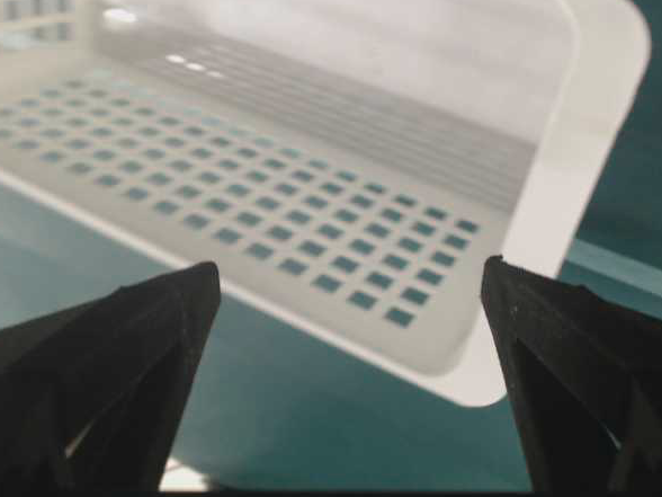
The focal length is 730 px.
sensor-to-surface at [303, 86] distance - 34 cm
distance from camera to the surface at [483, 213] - 32 cm
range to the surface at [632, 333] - 11 cm
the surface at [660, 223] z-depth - 30 cm
